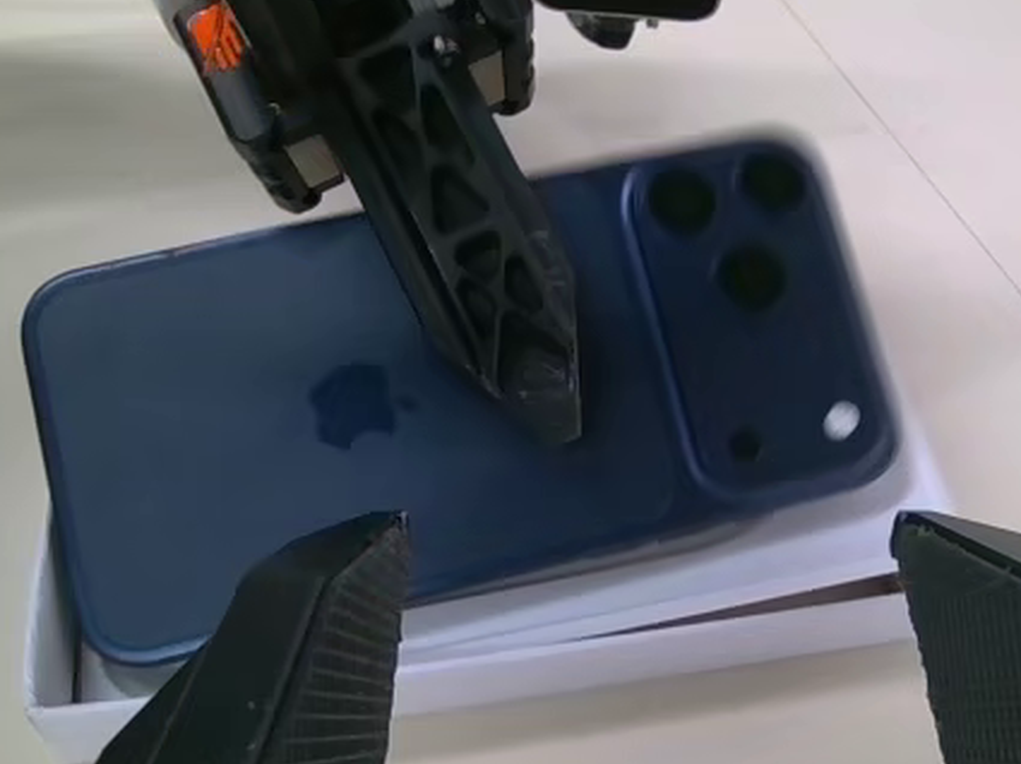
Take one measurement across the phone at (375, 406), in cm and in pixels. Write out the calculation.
True size ≈ 15.4 cm
Endpoints: (49, 485), (855, 292)
Apparent size = sqrt((855 - 49)^2 + (485 - 292)^2) = 829 px
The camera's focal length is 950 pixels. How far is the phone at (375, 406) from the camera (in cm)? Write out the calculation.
Depth = focal length * true size / apparent size = 950 * 15.4 / 829 = 17.6 cm
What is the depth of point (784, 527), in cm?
18.4
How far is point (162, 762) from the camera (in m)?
0.062
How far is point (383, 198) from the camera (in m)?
0.159
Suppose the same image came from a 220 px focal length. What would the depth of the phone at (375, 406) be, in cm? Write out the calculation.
Depth = focal length * true size / apparent size = 220 * 15.4 / 829 = 4.1 cm
